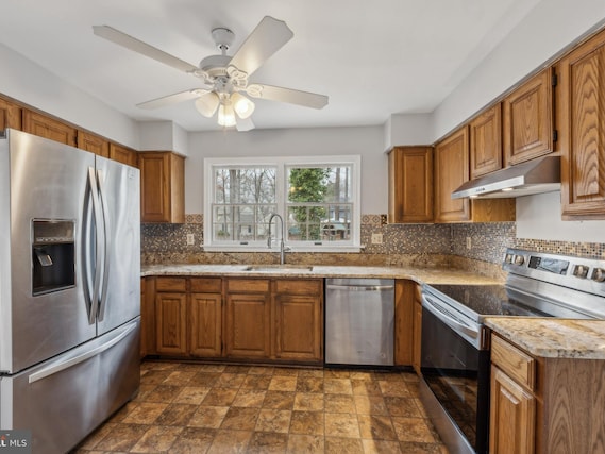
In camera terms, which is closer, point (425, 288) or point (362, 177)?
point (425, 288)

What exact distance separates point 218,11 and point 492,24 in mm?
1498

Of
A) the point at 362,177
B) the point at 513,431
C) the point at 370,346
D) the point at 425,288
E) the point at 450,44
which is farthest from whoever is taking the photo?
the point at 362,177

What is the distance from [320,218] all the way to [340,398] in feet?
6.10

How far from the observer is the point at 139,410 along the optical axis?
2.17 m

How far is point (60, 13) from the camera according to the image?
1.61 metres

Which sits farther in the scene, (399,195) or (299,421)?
(399,195)

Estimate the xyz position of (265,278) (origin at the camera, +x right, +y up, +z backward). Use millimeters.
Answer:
(-344, -470, -2852)

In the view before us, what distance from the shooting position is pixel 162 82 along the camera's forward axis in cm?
238

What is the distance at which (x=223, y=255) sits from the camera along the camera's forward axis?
140 inches

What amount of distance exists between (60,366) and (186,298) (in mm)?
1342

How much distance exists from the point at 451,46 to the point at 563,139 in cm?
92

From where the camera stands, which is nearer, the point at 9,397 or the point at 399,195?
the point at 9,397

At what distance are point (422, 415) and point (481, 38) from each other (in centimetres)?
245

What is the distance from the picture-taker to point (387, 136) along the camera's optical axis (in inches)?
128

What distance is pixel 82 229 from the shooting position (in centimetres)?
174

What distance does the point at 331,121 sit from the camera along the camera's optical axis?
3.29 metres

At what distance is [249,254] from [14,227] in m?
2.28

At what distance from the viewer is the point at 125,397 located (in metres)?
2.17

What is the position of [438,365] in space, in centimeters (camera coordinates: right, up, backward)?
(87, -88, -199)

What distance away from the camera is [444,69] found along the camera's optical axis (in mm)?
2229

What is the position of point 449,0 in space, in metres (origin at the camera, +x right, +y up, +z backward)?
(0.73, 1.12, -1.55)

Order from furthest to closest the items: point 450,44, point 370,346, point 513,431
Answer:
point 370,346, point 450,44, point 513,431
